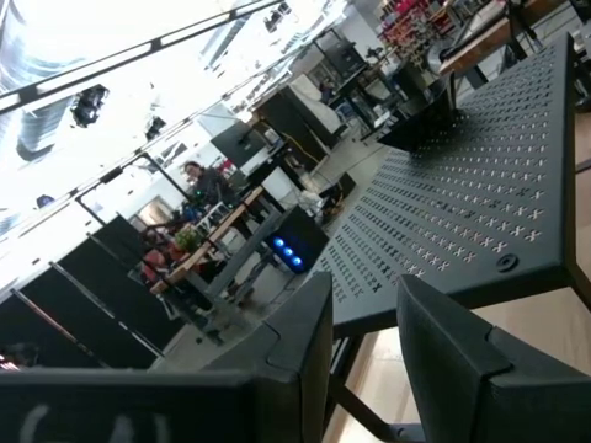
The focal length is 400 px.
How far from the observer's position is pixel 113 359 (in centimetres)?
360.5

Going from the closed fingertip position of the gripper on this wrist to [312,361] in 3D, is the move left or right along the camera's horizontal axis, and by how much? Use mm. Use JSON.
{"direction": "left", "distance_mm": 18}

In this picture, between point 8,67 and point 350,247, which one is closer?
point 350,247

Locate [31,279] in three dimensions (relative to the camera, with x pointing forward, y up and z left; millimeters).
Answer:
(3496, -486, 2168)

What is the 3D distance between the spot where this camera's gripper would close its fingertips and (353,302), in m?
0.154

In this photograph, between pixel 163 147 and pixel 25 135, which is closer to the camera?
pixel 25 135

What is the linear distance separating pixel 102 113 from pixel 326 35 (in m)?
1.945

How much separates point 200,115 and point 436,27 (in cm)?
204.9

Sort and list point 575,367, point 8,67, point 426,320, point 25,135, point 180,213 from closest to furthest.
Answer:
point 426,320, point 575,367, point 8,67, point 25,135, point 180,213

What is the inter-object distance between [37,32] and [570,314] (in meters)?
2.591

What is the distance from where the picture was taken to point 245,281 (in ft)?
11.998

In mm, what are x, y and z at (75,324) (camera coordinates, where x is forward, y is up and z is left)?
(3553, -876, 1852)

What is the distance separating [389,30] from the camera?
2.974 m

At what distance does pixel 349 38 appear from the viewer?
3.399 m

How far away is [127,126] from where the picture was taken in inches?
137.01

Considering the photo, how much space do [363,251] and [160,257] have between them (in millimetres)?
3481

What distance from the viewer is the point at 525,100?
28.3cm

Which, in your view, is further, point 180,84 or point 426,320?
point 180,84

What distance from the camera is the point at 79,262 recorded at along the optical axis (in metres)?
3.600

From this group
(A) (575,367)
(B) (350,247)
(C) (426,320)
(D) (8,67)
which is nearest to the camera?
(C) (426,320)

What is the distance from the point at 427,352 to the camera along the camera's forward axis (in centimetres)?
7.9

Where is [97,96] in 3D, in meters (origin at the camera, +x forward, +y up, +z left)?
(3.158, 0.940, 1.477)

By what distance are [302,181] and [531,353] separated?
11.563 ft

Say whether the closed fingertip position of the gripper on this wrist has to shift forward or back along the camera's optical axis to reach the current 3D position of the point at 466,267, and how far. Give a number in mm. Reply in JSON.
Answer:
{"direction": "forward", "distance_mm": 82}

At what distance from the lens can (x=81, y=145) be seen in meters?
3.394

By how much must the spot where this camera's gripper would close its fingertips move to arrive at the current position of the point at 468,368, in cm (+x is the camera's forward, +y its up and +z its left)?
(-4.7, -0.3, -0.6)

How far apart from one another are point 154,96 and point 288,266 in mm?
1825
